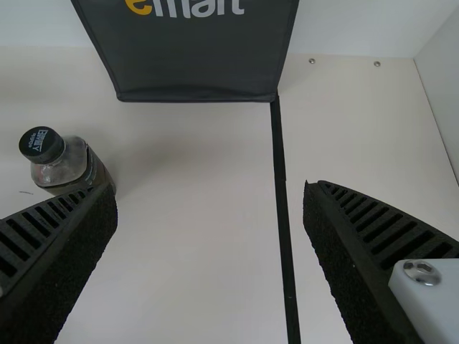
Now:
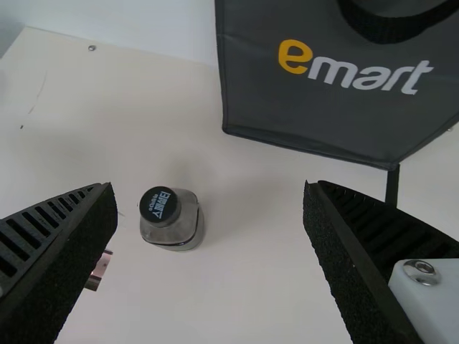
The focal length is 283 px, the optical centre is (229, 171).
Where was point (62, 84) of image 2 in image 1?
out of view
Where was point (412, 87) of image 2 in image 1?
[239, 7]
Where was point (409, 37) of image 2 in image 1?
out of view
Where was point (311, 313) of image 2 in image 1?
[225, 230]
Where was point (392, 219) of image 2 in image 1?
on the gripper
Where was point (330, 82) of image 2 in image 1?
[175, 15]
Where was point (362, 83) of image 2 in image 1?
[199, 10]
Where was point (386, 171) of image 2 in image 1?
[268, 104]
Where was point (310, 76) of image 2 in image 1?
[157, 13]
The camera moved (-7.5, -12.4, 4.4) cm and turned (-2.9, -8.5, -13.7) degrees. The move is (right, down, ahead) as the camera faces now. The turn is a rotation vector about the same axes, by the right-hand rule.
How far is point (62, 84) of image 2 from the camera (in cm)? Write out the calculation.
In image 1: out of view, so can't triangulate
Estimated depth ≈ 54.1 cm
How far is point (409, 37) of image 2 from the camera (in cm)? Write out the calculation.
In image 1: out of view, so can't triangulate
Estimated depth ≈ 20.2 cm
